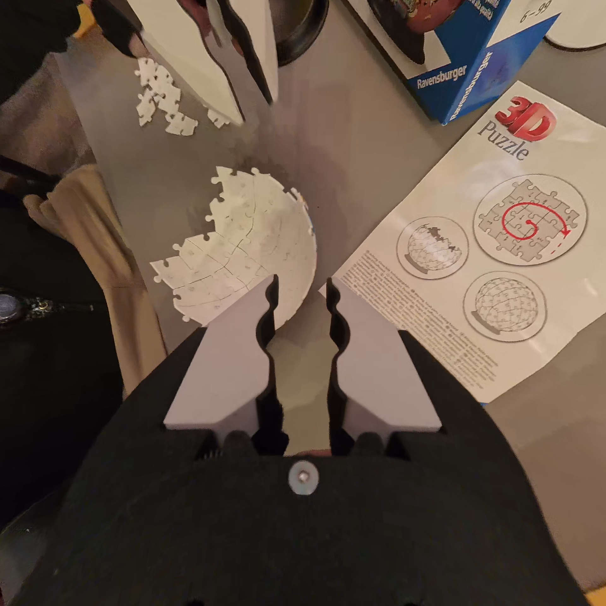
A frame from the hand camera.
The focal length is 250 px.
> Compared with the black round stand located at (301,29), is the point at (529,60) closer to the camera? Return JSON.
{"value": true}
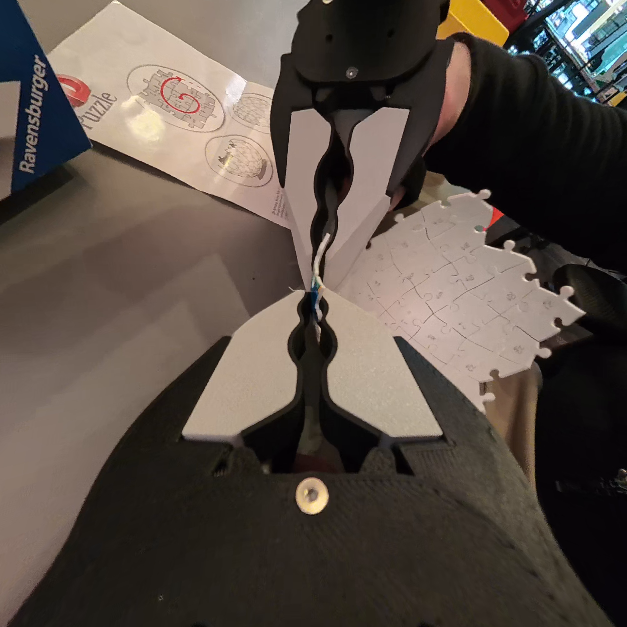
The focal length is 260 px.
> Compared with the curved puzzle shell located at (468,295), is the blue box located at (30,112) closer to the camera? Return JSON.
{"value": true}
